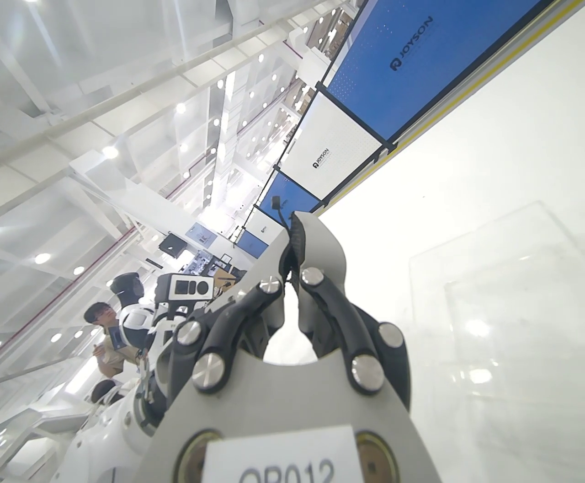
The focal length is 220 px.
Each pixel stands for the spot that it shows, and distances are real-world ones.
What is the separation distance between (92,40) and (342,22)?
7493mm

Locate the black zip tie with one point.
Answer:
(275,202)

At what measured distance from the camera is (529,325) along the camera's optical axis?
13.2cm

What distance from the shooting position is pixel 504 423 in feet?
0.381

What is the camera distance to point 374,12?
1539mm

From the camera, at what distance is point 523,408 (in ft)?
0.372

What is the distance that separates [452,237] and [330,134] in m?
2.347

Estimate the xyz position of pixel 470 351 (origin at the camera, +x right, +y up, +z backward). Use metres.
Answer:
(0.128, -0.088, -0.151)

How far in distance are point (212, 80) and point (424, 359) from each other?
22.256 ft

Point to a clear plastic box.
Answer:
[503,283]

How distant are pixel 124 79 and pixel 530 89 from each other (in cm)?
671.4

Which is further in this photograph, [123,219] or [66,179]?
[123,219]

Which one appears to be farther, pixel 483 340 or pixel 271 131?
pixel 271 131

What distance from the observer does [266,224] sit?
3671 mm

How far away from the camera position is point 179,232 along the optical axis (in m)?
4.418

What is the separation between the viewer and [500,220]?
19.2 centimetres

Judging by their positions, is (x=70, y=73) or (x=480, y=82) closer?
(x=480, y=82)

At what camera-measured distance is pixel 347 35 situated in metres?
1.686

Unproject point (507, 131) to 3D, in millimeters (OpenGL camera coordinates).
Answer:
(252, 117, -246)
